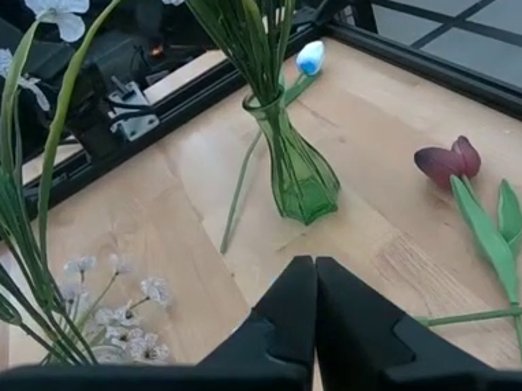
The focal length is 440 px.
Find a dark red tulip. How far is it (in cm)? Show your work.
Pixel: (440, 163)
Edge pixels: (426, 174), (474, 147)
Size in pixels = sqrt((474 - 426)^2 + (174 - 147)^2) = 55 px
Real size ≈ 4.5 cm
Distance = focal length * real size / size in pixels = 440 * 4.5 / 55 = 36.0 cm
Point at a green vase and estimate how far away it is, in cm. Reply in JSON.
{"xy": [306, 185], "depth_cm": 40.8}
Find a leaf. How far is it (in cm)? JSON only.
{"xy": [510, 212], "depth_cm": 33.4}
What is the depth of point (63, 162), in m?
0.652
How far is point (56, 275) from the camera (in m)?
0.508
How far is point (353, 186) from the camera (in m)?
0.432
